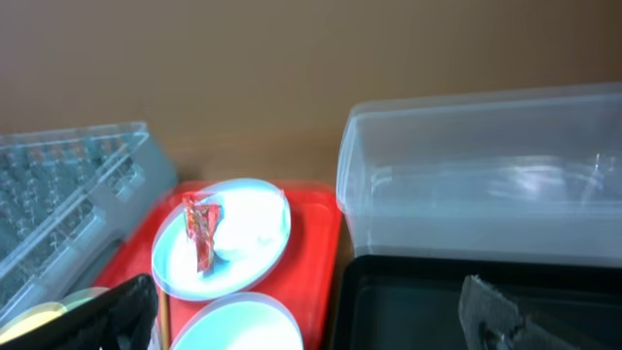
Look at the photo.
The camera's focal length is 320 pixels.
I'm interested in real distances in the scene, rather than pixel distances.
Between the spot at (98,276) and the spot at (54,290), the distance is 5.0 cm.
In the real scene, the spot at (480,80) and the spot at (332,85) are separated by 24.6 cm, point to point.
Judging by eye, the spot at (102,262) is 41.6 cm from the camera.
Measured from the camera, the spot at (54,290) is 36.0 cm away.
